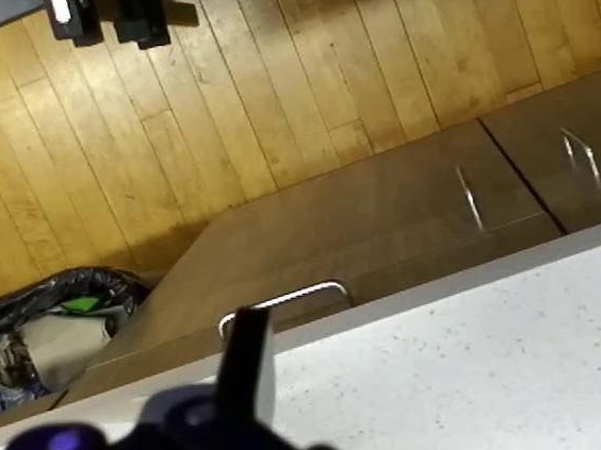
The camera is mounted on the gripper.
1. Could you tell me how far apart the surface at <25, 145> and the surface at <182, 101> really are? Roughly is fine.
About 0.3m apart.
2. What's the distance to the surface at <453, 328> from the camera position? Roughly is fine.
0.5m.
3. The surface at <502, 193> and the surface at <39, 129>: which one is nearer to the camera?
Closer: the surface at <502, 193>
